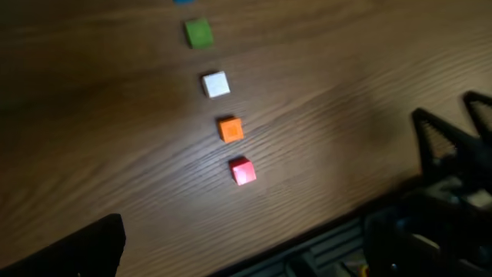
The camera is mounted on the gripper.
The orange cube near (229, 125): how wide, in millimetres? 28 mm.
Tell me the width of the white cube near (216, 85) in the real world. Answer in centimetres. 2.9 cm.
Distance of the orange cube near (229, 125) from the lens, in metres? 0.312 m.
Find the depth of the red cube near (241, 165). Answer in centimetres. 32.2 cm.
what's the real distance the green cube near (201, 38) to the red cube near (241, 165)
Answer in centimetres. 16.3 cm.
